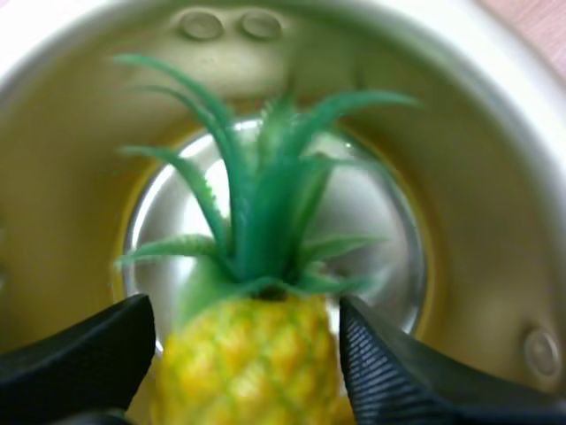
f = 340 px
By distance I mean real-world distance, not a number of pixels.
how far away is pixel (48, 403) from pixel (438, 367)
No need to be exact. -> 77 millimeters
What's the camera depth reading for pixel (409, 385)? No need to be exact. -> 64 millimeters
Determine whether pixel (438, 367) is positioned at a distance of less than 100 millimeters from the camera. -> Yep
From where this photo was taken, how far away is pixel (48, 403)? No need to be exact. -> 67 millimeters
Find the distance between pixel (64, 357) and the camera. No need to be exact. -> 71 millimeters
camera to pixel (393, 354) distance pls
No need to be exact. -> 72 millimeters
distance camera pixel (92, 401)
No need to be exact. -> 80 millimeters
